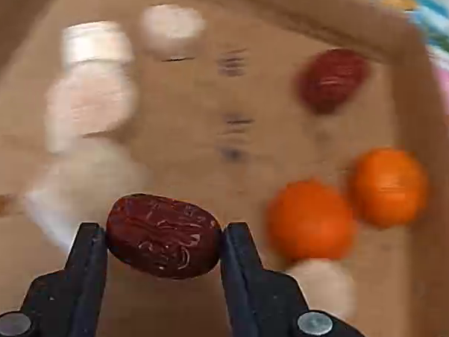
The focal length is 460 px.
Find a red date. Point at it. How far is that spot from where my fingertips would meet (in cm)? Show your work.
Where the fingertips would meet: pixel (163, 235), depth ≈ 13.1 cm
Red date: pixel (156, 234), depth ≈ 11.4 cm
Forward = object depth - fingertip depth = 11.4 - 13.1 = -1.7 cm
Right of the fingertips ≈ -0.2 cm
Down from the fingertips ≈ -0.5 cm
Total distance = √(forward² + right² + down²) = √((-1.7)² + (-0.2)² + (-0.5)²) = 1.8 cm
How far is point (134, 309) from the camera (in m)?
0.14
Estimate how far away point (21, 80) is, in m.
0.19
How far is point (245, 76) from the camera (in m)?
0.22
